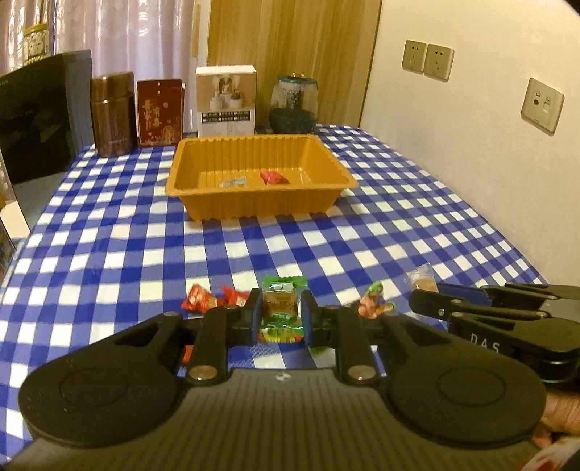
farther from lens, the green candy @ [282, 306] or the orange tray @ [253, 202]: The orange tray
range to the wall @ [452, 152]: 21.5 inches
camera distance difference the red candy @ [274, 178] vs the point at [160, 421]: 15.4 inches
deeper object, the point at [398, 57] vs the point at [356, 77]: The point at [356, 77]
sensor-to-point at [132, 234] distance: 13.5 inches
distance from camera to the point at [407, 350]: 2.6 inches
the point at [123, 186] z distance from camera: 17.4 inches
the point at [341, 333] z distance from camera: 3.2 inches
